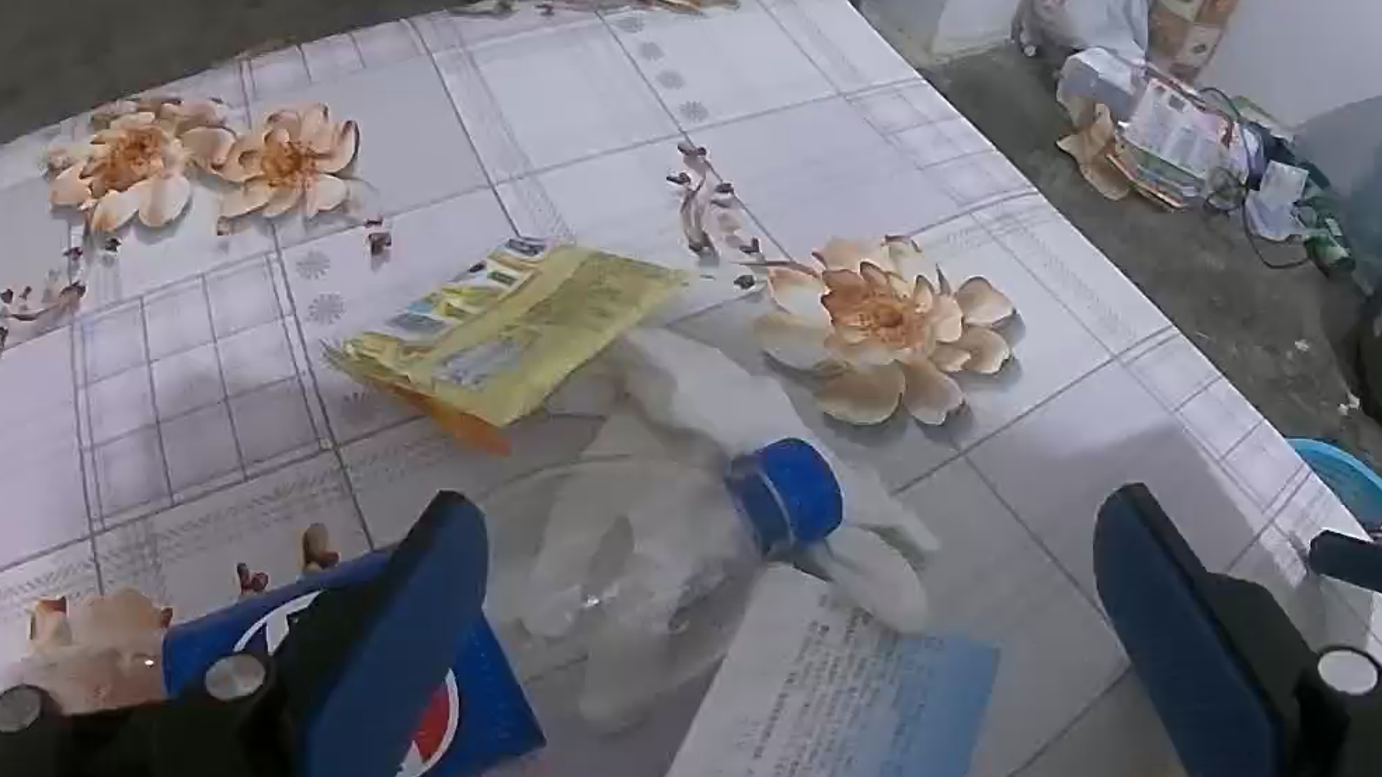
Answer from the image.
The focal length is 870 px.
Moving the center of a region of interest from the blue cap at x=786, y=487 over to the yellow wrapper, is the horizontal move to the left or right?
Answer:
Left
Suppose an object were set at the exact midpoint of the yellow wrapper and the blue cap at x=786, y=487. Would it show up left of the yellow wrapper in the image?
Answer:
No
